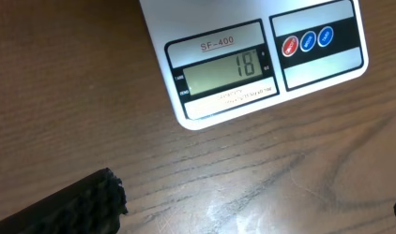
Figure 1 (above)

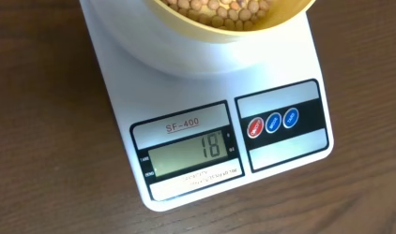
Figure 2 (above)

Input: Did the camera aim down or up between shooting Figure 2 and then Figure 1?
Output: Down.
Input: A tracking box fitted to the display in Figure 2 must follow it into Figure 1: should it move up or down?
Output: Up.
